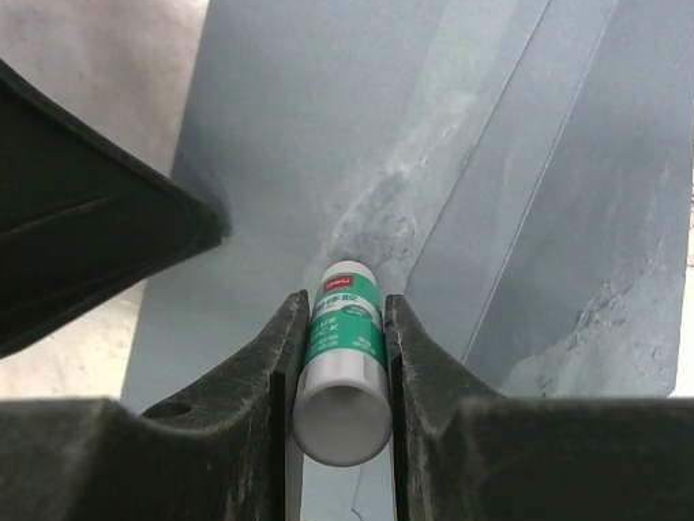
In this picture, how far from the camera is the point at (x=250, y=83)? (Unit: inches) 6.3in
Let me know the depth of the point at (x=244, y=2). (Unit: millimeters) 154mm
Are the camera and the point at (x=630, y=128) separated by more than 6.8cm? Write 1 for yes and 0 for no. 1
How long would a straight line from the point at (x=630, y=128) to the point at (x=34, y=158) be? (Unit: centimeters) 16.2cm
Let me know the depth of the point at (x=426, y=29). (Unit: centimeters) 15.2cm
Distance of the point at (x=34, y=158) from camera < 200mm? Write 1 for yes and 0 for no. 1
